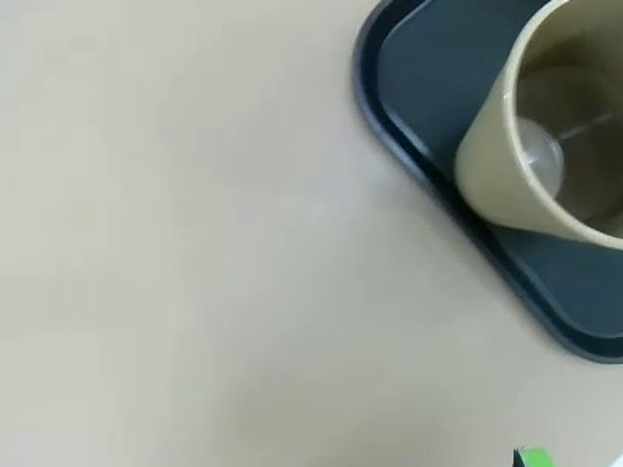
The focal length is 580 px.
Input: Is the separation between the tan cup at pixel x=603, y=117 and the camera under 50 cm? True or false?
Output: True.
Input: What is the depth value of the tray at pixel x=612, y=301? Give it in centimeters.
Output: Looks like 30.8 cm.
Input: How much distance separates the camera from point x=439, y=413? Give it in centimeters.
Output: It's about 32.3 cm away.
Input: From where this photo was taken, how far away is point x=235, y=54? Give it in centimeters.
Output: Roughly 32.7 cm from the viewpoint.
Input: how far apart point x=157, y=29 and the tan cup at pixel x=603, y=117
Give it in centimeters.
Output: I'd say 26.9 cm.
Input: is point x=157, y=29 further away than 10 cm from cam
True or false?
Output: True.
